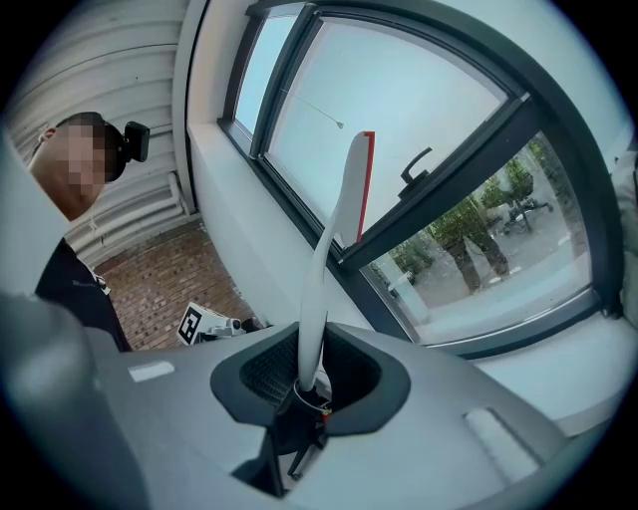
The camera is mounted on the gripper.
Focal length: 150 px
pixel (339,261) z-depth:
70 cm
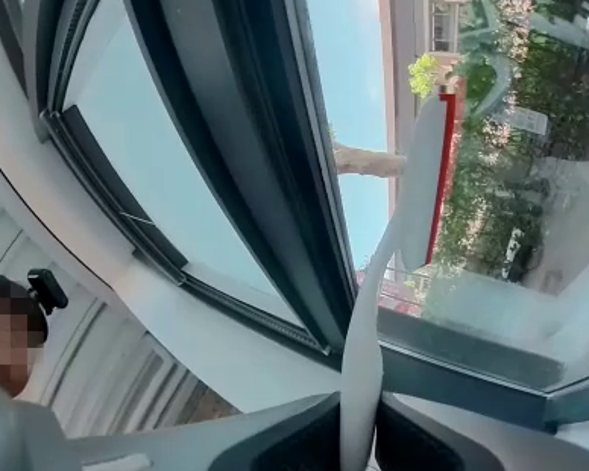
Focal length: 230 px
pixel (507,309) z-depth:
25 cm
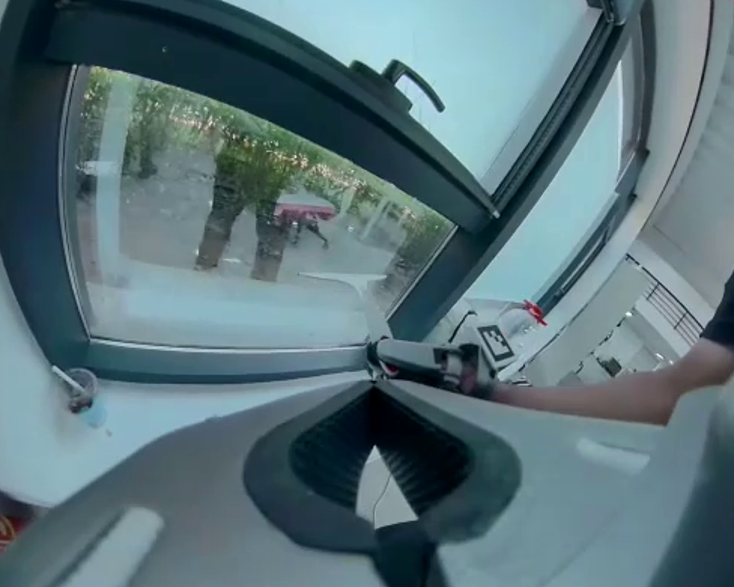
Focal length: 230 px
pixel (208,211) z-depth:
35 cm
